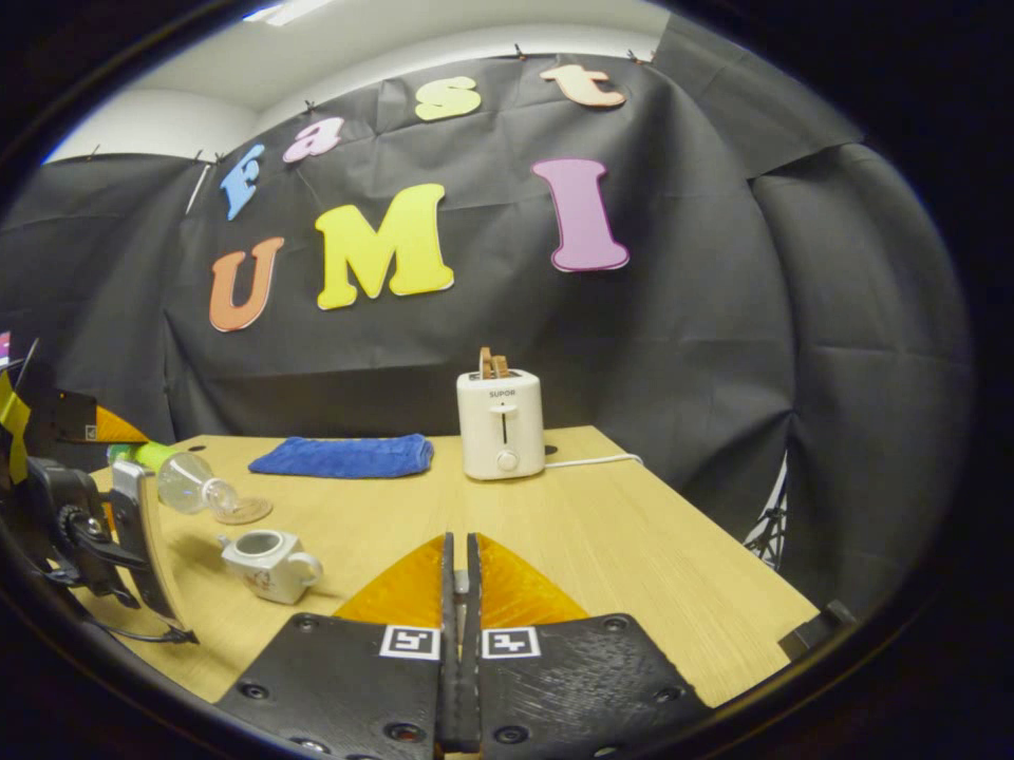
Which way, left or right, should the white toaster be dragged across the image to reach the round coaster at pixel (254, 508)?

left

So if the round coaster at pixel (254, 508) were to go to where the blue cloth at pixel (361, 457) is, what's that move in the camera's left/right, up/down and forward/back? (in cm)

11.1 cm to the right, 5.0 cm up, 20.9 cm forward

Looking at the gripper camera image, is the white toaster narrower than 6.5 cm? Write 1 for yes and 0 for no.

0

